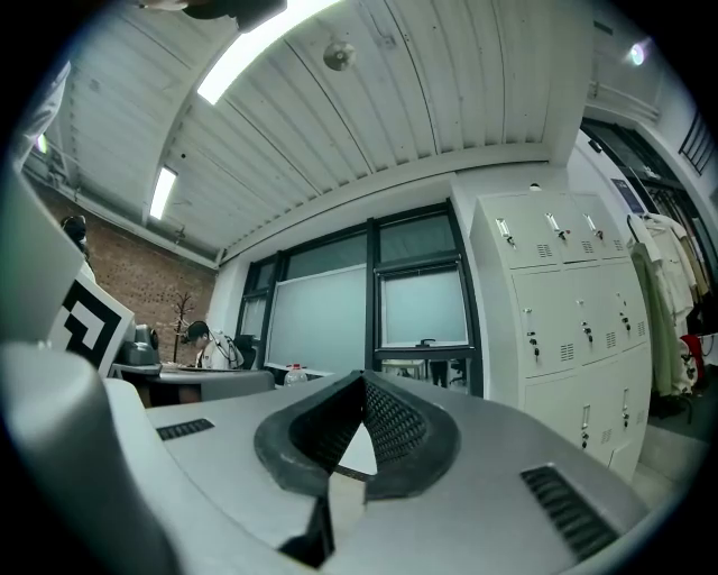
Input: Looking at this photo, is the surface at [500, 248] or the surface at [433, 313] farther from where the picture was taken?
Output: The surface at [433, 313].
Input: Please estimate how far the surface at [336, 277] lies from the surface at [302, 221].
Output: 93 centimeters.
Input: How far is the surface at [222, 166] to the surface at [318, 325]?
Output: 223 centimeters.
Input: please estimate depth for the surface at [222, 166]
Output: 139 centimeters.
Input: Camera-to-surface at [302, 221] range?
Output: 214 centimeters.
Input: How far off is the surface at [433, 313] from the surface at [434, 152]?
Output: 163 centimeters.
